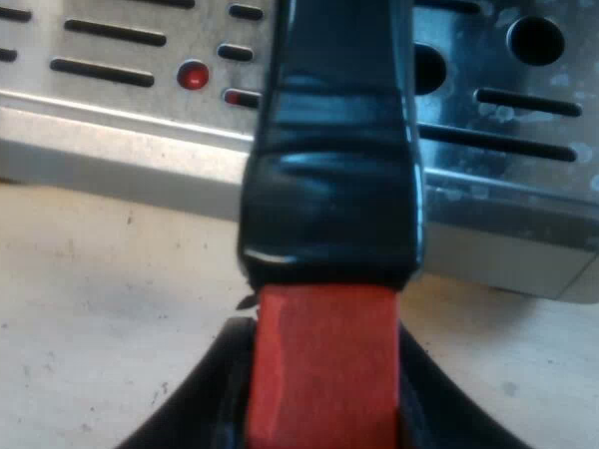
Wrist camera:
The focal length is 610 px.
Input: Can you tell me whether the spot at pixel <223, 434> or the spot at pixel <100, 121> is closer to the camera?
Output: The spot at pixel <223, 434>
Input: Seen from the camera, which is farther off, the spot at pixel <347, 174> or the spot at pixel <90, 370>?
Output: The spot at pixel <90, 370>
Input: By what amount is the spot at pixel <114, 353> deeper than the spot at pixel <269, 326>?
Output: 15.6 cm
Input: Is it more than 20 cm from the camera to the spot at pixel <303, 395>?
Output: No
